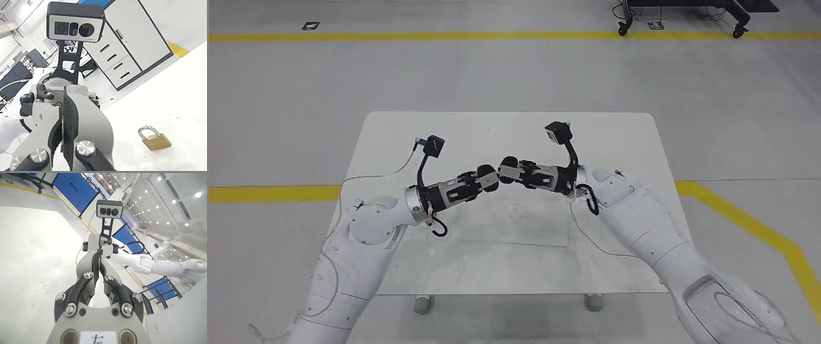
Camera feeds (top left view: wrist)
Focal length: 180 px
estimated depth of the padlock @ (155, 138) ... 0.39m
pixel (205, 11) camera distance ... 2.68m
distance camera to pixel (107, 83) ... 3.19m
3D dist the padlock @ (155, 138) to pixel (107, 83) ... 2.81m
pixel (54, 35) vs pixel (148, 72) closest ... Pixel (54, 35)
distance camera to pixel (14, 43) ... 5.95m
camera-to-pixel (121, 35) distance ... 2.45m
